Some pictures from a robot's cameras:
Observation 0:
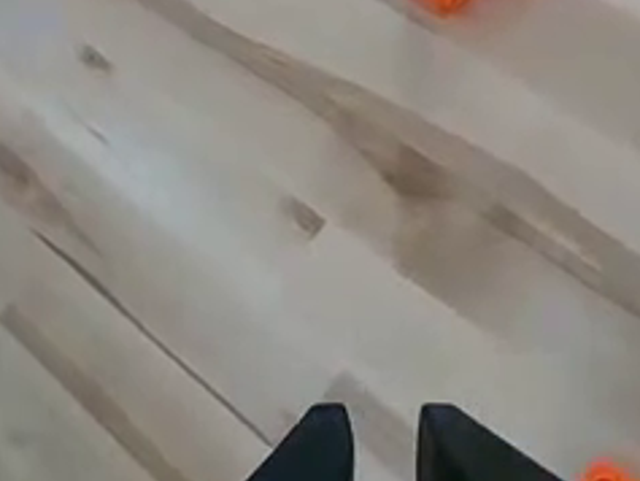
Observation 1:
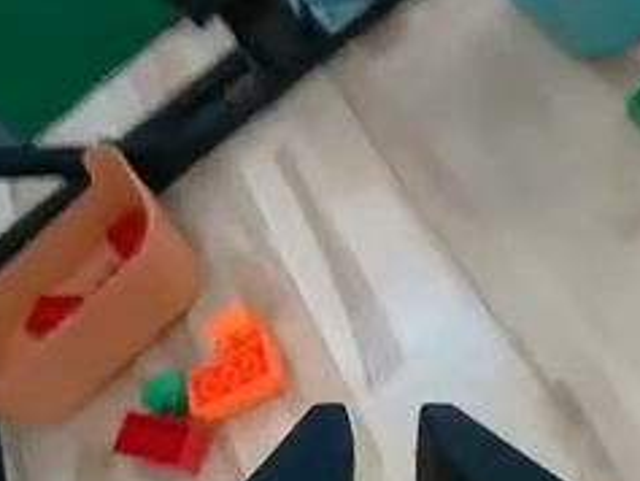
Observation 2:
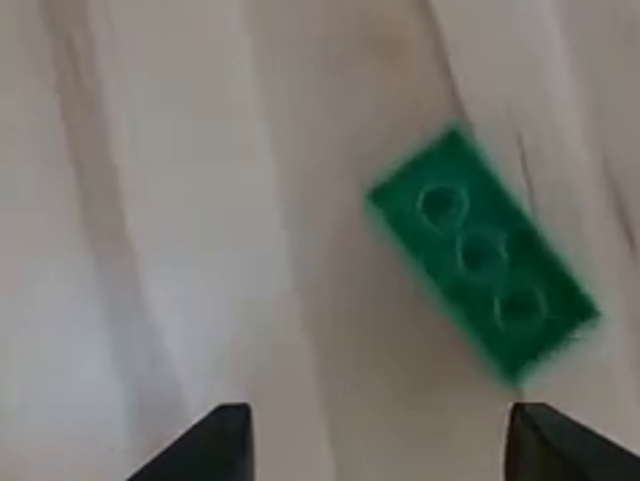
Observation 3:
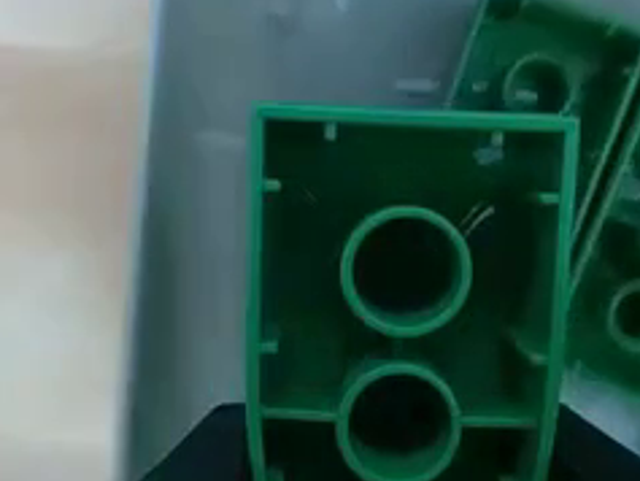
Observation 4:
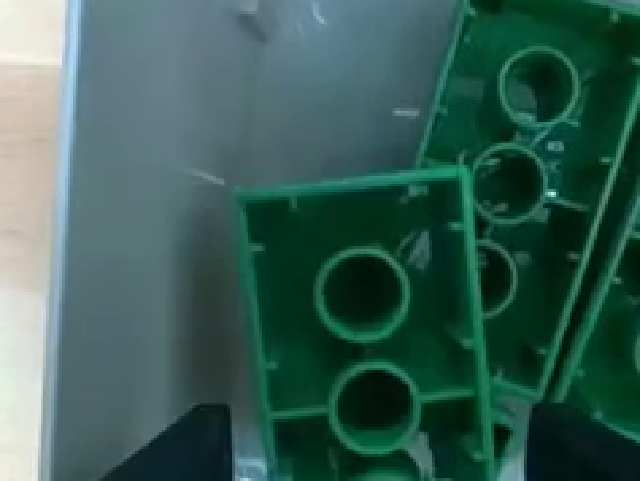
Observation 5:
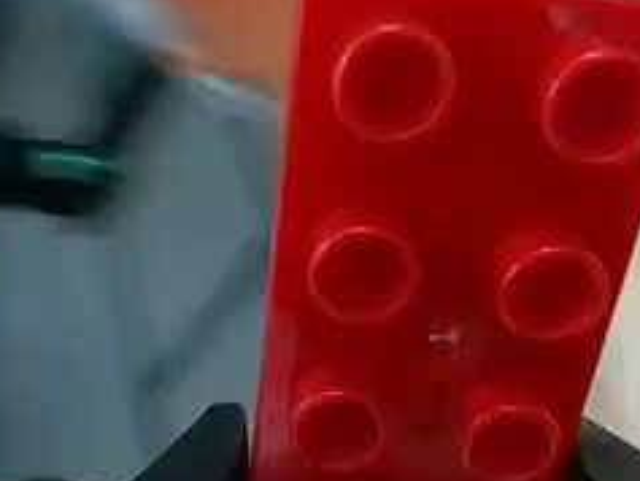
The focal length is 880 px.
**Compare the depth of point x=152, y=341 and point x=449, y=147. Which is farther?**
Point x=152, y=341.

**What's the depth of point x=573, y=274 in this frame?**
About 76 millimeters.

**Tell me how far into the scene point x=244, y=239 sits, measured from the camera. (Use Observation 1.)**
About 663 millimeters.

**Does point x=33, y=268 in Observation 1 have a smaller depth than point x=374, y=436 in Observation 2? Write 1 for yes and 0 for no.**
0

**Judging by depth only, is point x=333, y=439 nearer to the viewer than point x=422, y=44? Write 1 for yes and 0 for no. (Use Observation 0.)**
1

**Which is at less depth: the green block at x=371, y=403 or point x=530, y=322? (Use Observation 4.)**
The green block at x=371, y=403.

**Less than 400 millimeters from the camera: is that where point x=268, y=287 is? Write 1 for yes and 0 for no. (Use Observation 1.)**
0

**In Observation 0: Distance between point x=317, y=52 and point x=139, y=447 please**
About 187 millimeters.

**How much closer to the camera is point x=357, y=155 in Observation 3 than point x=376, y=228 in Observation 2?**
157 millimeters.

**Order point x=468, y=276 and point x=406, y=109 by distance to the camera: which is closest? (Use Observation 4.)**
Point x=468, y=276.

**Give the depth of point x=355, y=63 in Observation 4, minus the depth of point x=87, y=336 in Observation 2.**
-82 millimeters.

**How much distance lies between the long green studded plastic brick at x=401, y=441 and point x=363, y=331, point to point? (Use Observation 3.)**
About 13 millimeters.

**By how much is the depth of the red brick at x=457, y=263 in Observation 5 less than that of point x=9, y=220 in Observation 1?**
749 millimeters.

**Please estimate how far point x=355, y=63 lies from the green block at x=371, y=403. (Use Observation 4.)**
About 83 millimeters.

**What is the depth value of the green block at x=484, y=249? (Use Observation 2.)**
About 229 millimeters.

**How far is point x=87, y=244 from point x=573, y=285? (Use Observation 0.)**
About 218 millimeters.

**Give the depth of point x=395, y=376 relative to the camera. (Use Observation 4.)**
About 101 millimeters.

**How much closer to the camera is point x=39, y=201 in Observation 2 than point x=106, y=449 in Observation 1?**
371 millimeters.

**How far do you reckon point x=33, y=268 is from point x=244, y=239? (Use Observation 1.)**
About 182 millimeters.

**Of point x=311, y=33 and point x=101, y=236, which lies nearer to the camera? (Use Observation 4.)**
Point x=101, y=236.

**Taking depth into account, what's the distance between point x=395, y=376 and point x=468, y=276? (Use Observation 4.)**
About 14 millimeters.

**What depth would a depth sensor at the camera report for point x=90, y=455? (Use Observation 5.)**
About 2722 millimeters.

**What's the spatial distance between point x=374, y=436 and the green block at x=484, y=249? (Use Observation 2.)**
About 61 millimeters.

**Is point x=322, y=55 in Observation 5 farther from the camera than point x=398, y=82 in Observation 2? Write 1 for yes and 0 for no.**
0

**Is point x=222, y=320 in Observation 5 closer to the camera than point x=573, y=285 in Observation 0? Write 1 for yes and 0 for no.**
0

